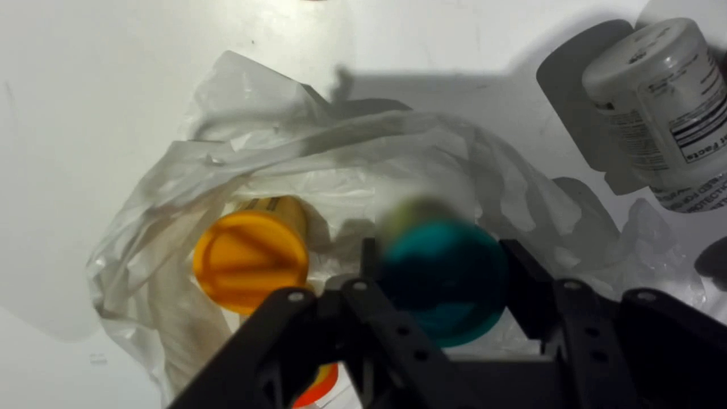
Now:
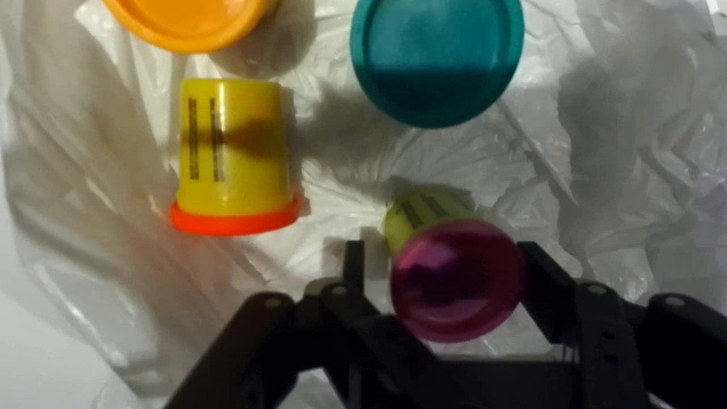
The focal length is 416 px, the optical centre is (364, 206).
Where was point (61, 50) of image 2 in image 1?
[168, 300]
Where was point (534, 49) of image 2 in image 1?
hidden
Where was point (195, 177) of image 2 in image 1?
hidden
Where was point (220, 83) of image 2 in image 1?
hidden
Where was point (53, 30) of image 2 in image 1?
[162, 290]
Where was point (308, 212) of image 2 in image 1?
hidden
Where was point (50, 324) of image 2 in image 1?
out of view
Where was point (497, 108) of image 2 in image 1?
hidden
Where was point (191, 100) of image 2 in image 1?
hidden
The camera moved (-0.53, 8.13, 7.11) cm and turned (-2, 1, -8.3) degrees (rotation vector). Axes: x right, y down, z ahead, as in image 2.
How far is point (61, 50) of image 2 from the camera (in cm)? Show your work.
In image 1: (168, 300)
Lens distortion: small
Without the rotation = (168, 300) rotated by (2, -1, 8.3) degrees = (150, 256)
Disparity in y = 256 - 50 = 206 px
Pixels from centre = 256 - 206 = 50 px
Depth = (focal length * move down - pixels from centre * move ahead) / disparity = (416 * 8.13 - 50 * 7.11) / 206 = (3382.08 - 355.5) / 206 = 3026.58 / 206 = 14.7 cm
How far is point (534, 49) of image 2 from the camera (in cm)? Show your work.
In image 1: hidden, so can't triangulate
Estimated depth ~ 15.8 cm
